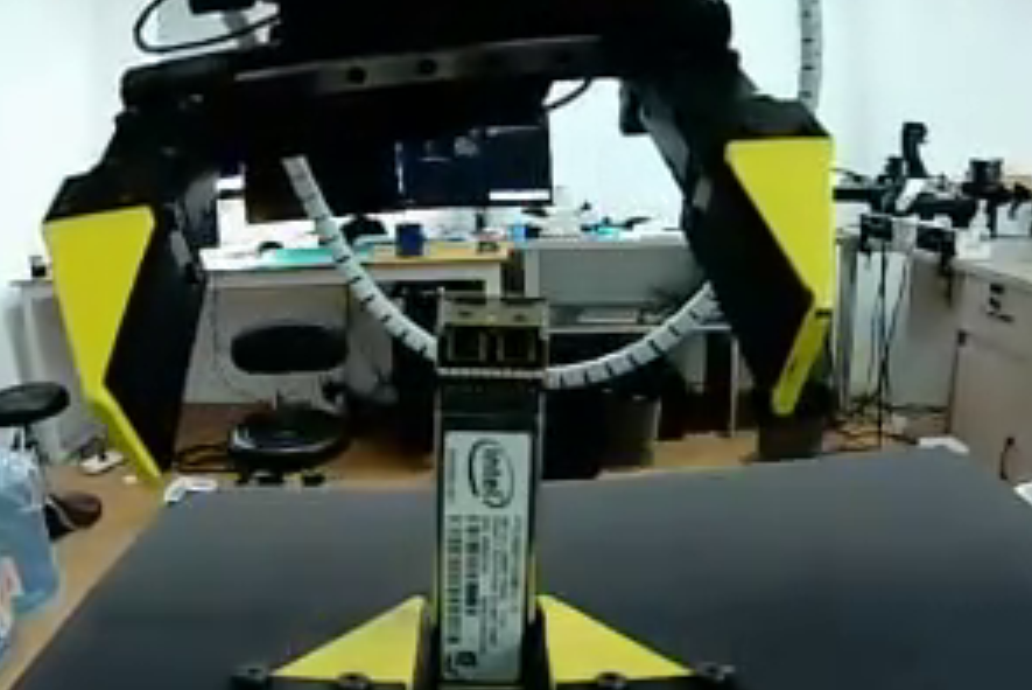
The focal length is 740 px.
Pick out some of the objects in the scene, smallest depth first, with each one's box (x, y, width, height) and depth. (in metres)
- black office chair: [227, 322, 123, 161], 2.204 m
- black computer monitor: [486, 123, 67, 80], 2.729 m

